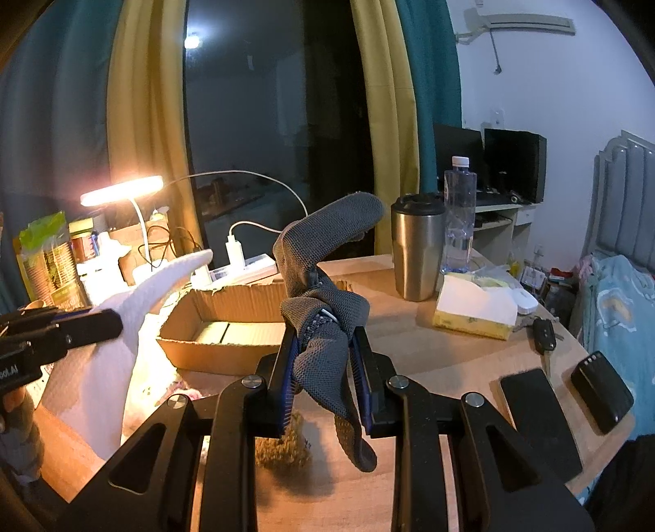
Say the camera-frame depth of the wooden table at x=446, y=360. That's 0.277 meters.
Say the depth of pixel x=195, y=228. That's 0.600 meters.
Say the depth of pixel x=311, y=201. That's 1.126 meters.
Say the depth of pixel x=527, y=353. That's 0.247 meters.
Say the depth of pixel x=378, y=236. That's 0.985 meters.
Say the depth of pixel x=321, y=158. That's 1.070 meters.
